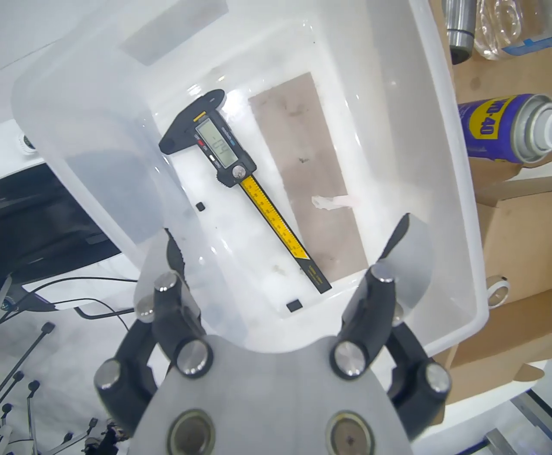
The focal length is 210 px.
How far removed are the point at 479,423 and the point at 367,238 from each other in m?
0.683

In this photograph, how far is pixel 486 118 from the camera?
0.126m

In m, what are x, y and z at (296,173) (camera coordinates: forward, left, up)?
(0.200, -0.021, 0.043)

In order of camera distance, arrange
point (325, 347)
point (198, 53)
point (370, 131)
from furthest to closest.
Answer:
point (370, 131) > point (198, 53) > point (325, 347)

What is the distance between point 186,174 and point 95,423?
2251 millimetres

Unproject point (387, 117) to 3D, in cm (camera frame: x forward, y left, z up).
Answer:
(18.1, -10.0, 9.0)

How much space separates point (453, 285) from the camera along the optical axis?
0.553ft

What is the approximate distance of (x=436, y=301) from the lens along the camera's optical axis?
0.187m

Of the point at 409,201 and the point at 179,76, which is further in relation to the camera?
the point at 409,201

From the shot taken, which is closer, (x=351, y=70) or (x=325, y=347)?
(x=325, y=347)

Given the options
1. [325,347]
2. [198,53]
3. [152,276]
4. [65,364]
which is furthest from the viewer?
[65,364]

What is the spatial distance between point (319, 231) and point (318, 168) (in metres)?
0.067

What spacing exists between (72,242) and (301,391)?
86.8cm

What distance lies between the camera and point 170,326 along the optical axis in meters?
0.069

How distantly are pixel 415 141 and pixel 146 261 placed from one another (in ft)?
0.659

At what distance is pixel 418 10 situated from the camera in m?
0.101

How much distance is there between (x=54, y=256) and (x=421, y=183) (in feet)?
3.105

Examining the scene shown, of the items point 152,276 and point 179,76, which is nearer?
point 152,276

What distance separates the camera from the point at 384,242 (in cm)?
23.5

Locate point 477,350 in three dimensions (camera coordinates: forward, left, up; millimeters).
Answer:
(242, -261, -170)

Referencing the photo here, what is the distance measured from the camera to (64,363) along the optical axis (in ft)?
3.687

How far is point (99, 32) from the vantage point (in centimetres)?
8.5

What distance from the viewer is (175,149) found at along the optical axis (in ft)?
0.586
